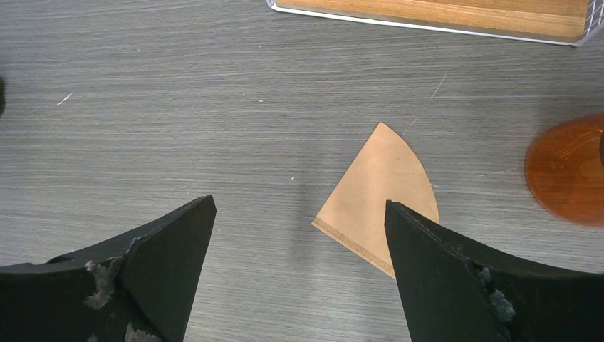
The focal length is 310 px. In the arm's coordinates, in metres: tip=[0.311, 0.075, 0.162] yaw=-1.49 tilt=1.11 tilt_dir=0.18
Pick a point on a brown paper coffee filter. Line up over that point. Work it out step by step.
Brown paper coffee filter: at (384, 176)
Where the gripper would land: (333, 223)
Gap right in the picture ≈ 0.050 m
Gap up in the picture ≈ 0.043 m
Picture right, in the arm's axes = (cos(yaw), sin(yaw)) = (cos(-1.49), sin(-1.49)) = (0.081, -0.997)
Picture up, in the arm's axes = (-sin(yaw), cos(yaw)) = (0.997, 0.081)
Move = gap right × picture right + gap up × picture up = 0.050 × (0.081, -0.997) + 0.043 × (0.997, 0.081) = (0.047, -0.046) m
Goal = tip + move = (0.311, 0.075) + (0.047, -0.046) = (0.358, 0.029) m
Distance to move = √(0.047² + (-0.046)²) = 0.066 m
Already lined up (within 0.02 m)? 0.066 ≥ 0.02, so no
